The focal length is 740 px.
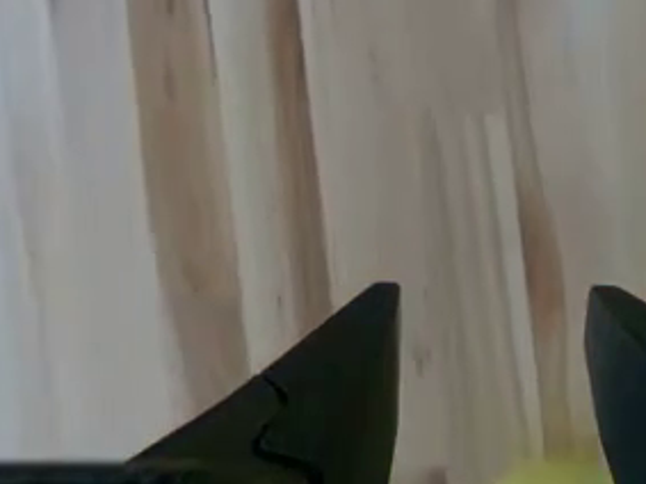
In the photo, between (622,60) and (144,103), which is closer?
(622,60)

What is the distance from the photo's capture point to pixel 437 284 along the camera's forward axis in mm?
314

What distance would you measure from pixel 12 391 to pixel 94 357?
51 mm

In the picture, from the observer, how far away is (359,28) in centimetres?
31.6

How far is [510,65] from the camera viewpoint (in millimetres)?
295

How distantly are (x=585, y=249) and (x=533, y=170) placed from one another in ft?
0.128

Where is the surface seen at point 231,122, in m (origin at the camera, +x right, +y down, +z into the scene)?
(-0.040, -0.054, 0.341)

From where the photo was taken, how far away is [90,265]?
37.4 centimetres

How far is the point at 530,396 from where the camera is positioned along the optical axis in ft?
0.997

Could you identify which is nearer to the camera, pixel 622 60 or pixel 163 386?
pixel 622 60

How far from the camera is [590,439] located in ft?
0.974

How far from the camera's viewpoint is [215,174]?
0.346 meters

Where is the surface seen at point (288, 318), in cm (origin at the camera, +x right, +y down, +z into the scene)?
(-1.4, 3.4, 34.0)

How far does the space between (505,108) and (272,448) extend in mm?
257

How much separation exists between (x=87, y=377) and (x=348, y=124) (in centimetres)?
17.8

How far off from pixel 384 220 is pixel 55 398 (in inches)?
7.43

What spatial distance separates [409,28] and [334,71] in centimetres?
3.8

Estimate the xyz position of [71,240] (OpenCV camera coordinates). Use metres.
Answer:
(-0.118, -0.001, 0.376)

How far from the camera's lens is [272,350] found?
1.129ft

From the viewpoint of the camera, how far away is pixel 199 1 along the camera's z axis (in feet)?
1.121
